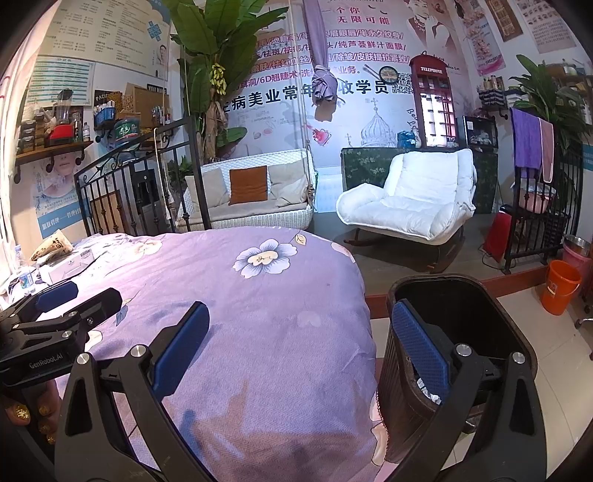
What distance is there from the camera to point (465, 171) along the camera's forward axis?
1.336 metres

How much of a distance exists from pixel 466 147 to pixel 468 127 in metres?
0.248

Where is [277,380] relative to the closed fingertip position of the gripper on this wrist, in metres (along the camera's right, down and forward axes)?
(-0.023, 0.098, 0.059)

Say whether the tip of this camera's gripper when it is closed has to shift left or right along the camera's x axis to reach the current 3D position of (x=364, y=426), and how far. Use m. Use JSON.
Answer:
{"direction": "right", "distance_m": 0.061}

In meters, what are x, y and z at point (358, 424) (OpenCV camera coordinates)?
(0.054, 0.173, 0.158)

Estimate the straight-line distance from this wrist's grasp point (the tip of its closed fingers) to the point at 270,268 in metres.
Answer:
0.311

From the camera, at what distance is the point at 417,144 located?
219.8 cm

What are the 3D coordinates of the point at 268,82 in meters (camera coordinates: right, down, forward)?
(-0.403, -1.924, 2.292)

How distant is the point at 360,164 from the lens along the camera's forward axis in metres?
2.154

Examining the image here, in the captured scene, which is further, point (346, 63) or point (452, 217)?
point (346, 63)

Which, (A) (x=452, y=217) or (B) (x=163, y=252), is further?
(A) (x=452, y=217)

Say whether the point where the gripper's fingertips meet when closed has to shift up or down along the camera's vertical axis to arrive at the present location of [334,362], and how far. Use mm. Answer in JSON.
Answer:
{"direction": "down", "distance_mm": 88}

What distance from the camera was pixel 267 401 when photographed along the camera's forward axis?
0.166 m

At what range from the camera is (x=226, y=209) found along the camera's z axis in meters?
1.812

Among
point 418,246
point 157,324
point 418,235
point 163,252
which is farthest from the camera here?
point 418,246

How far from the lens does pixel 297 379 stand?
18.9 cm

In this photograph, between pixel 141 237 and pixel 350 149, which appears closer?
pixel 141 237

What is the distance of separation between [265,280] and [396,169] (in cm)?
179.4

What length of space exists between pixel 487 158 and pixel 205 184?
3070mm

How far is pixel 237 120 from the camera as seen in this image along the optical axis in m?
2.511

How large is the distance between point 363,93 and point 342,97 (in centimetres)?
25.3

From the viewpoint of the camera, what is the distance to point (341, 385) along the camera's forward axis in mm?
185

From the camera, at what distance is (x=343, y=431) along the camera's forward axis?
0.468 ft

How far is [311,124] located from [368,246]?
1670 mm

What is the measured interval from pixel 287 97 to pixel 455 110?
2.134 metres

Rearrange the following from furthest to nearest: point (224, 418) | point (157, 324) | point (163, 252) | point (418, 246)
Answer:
point (418, 246) → point (163, 252) → point (157, 324) → point (224, 418)

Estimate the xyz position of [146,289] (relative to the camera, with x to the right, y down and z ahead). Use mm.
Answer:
(-329, 104, 396)
